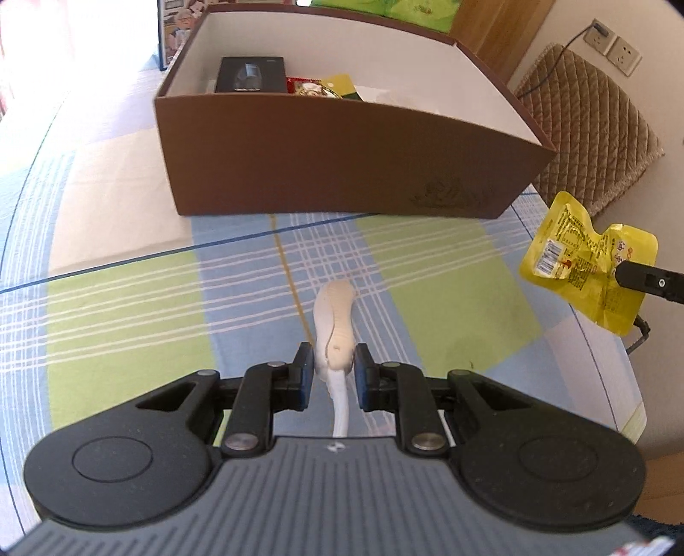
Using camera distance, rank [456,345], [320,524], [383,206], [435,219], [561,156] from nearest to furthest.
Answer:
[320,524] → [456,345] → [383,206] → [435,219] → [561,156]

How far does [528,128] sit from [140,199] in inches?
15.37

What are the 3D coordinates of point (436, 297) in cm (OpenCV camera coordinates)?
(8.8, 2.1, 26.8)

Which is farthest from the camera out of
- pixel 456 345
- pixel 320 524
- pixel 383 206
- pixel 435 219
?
pixel 435 219

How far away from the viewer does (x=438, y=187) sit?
26.8 cm

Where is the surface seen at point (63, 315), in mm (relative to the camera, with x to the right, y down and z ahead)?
(-217, 34, 184)

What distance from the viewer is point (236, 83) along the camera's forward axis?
28.3 cm

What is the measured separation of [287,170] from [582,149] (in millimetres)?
785

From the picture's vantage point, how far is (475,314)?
26.8 centimetres

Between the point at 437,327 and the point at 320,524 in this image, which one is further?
the point at 437,327

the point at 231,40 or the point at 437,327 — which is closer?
the point at 437,327

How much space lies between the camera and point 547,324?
280 millimetres

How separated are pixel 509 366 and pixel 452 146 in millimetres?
196

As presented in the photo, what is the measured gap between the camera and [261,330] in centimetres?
22.2

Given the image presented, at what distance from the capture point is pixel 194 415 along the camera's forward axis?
6.9cm

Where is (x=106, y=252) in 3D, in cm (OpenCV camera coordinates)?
(-19.3, -1.7, 21.7)

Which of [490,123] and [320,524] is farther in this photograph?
[490,123]

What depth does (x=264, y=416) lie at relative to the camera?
70mm

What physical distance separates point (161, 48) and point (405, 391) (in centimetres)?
49.9

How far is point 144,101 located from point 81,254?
229mm

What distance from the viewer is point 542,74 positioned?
599 mm

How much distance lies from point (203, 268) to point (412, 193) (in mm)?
189

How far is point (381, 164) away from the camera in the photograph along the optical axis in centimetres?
23.4
